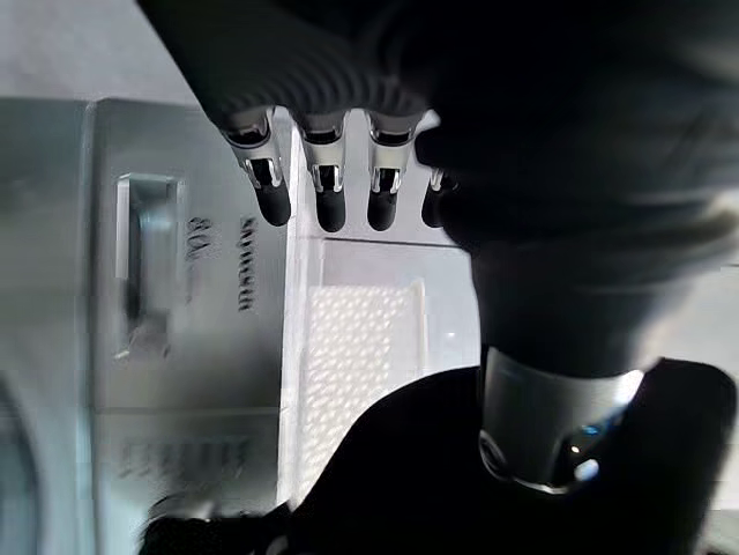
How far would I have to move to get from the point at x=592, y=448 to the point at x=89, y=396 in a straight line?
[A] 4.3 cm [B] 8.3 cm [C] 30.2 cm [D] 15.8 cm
C
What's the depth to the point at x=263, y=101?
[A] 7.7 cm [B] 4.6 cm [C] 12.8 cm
A
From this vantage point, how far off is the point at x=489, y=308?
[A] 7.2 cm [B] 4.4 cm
A
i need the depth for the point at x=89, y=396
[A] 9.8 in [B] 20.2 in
A
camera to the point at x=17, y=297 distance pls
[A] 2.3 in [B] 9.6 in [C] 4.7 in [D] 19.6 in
B
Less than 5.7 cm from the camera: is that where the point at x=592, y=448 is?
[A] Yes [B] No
B
